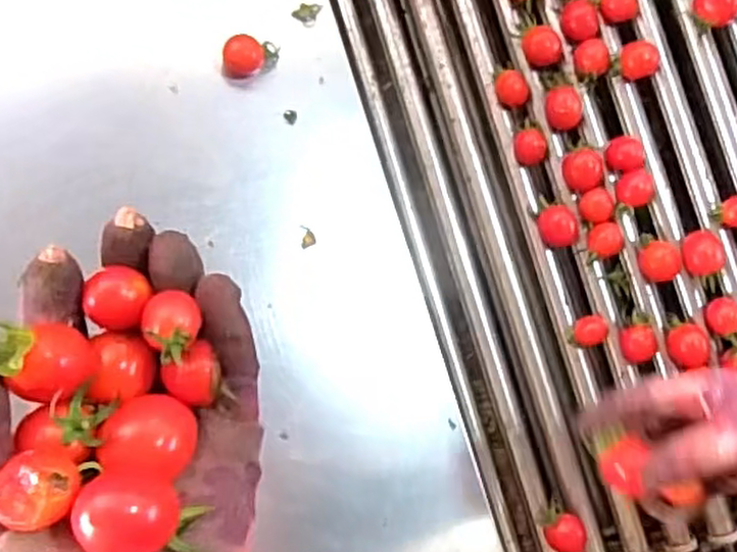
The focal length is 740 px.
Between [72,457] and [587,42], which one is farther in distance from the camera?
[587,42]

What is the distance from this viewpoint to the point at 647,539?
0.546 metres

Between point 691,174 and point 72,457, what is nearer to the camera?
point 72,457

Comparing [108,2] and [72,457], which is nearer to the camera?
[72,457]

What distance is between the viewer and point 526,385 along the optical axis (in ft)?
1.856

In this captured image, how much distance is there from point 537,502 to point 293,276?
253 millimetres

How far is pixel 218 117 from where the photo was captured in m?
0.538

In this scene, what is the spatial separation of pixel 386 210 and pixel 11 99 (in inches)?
10.46

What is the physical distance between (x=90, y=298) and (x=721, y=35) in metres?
0.469

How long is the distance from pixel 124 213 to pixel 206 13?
32.5 cm

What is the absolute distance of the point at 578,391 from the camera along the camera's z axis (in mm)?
556

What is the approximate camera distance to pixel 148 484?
24.9cm

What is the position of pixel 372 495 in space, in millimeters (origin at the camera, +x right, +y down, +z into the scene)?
(3, 156, 531)

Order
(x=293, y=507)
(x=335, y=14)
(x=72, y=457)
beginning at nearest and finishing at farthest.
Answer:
(x=72, y=457) → (x=293, y=507) → (x=335, y=14)

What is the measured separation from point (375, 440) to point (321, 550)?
8.2 cm

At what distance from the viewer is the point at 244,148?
1.769 feet

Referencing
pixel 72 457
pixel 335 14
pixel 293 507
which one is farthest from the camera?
pixel 335 14

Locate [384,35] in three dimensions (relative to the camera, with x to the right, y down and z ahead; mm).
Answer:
(13, -194, 586)

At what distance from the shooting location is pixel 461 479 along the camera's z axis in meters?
0.545

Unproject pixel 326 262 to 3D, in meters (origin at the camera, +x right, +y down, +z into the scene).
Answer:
(-0.030, -0.010, 0.539)

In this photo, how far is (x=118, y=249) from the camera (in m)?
0.273

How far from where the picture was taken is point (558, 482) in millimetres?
555

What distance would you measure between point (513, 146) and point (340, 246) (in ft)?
0.504
